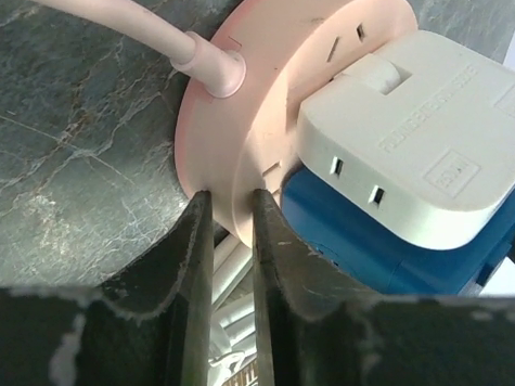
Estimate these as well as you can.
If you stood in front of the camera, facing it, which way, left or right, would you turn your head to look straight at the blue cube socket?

left

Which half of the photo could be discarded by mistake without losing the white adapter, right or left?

left

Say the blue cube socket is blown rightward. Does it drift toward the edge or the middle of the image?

the edge

